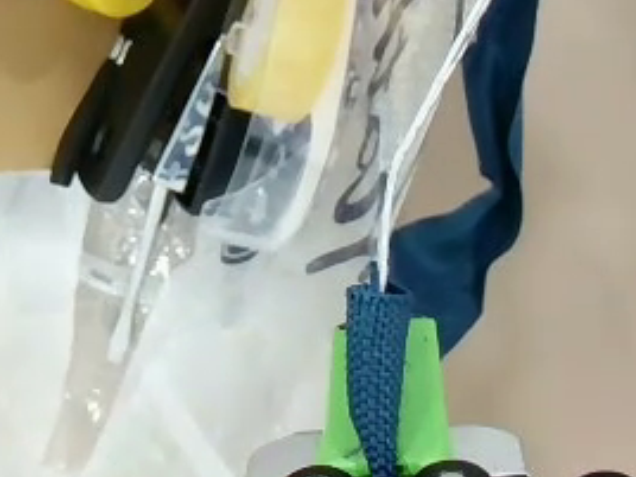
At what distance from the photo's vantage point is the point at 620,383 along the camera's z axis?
347mm

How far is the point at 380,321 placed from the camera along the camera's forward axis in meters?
0.132

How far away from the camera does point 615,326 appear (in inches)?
13.61

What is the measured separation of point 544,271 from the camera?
1.136ft

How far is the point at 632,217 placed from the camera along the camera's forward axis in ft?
1.121

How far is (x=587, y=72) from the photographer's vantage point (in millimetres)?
338

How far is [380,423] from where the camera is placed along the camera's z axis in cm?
12.4

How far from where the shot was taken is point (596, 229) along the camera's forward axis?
343 millimetres
